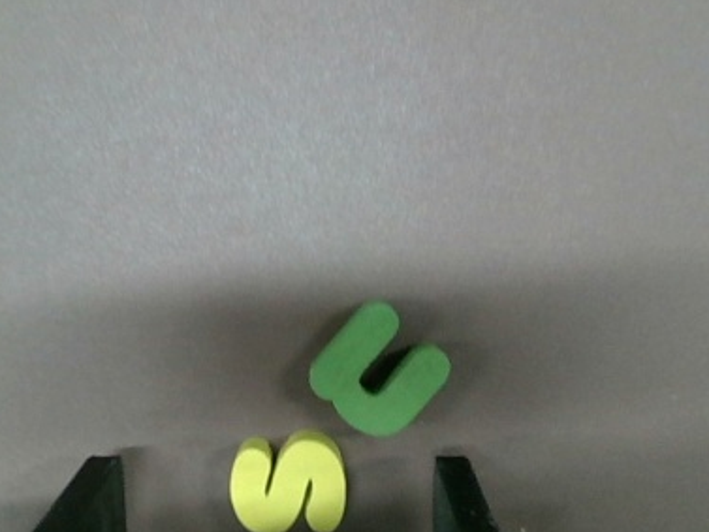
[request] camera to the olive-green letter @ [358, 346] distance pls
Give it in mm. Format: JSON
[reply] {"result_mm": 157}
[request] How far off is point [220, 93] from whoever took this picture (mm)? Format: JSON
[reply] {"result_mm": 159}
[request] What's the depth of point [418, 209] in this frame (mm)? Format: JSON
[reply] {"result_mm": 163}
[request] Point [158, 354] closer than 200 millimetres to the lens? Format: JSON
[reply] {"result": true}
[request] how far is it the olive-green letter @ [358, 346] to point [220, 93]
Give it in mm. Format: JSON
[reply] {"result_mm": 64}
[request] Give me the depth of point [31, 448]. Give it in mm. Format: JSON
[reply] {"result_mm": 160}
